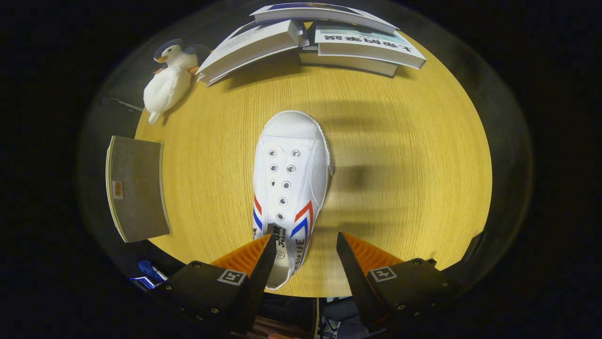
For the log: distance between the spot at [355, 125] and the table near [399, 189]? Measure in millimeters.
123mm.

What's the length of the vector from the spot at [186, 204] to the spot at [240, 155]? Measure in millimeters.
179mm.

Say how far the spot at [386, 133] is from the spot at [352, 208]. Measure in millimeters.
133mm.

